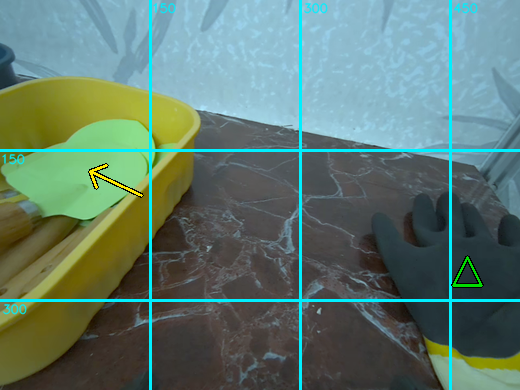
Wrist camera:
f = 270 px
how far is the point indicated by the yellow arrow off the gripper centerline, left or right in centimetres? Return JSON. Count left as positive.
{"left_cm": 16.0}

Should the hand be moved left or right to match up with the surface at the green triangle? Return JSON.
{"value": "right"}

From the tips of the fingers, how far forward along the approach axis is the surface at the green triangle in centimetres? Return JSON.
{"value_cm": 12.0}

